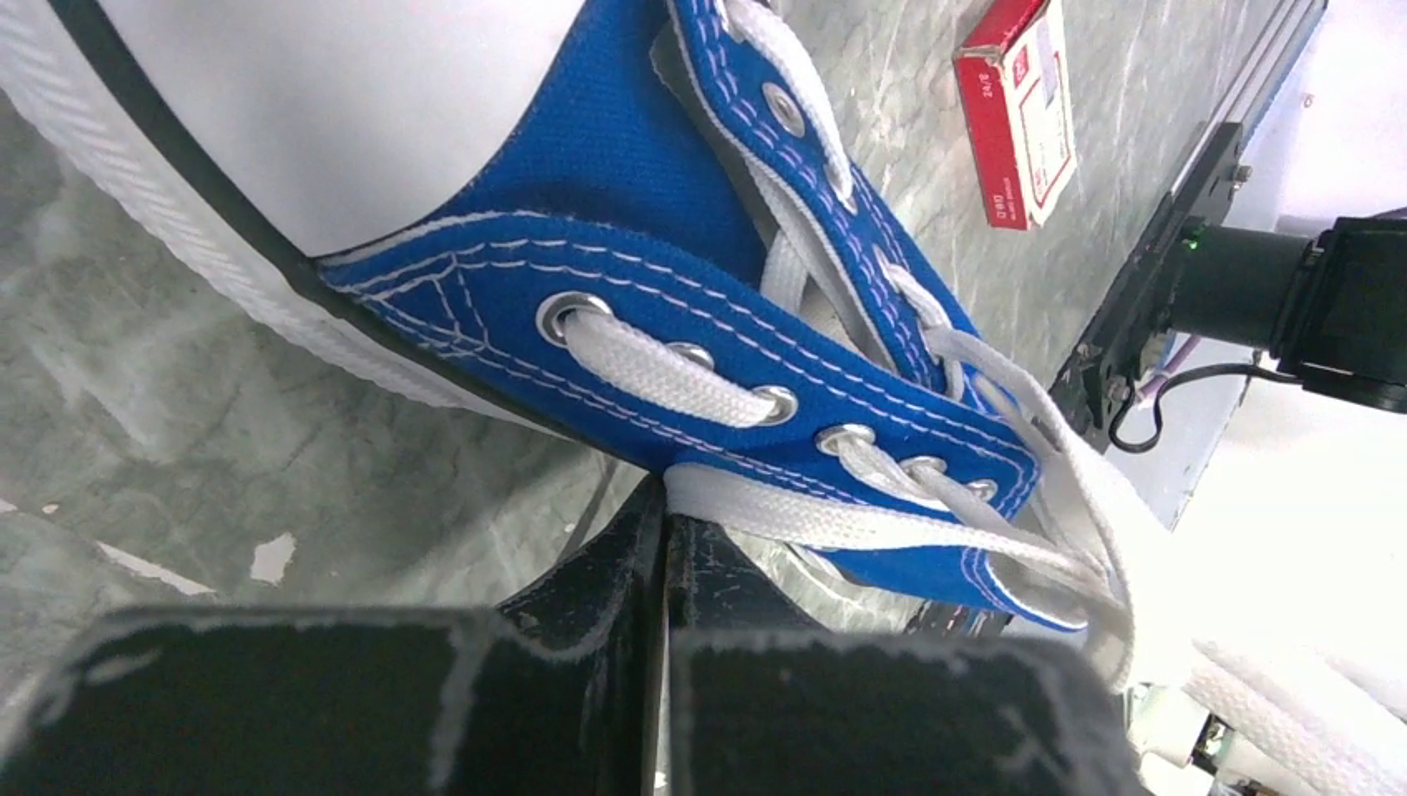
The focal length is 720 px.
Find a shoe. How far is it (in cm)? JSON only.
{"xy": [530, 199], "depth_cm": 8.3}
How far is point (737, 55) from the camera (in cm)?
9.7
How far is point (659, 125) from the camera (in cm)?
9.3
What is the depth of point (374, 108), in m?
0.070
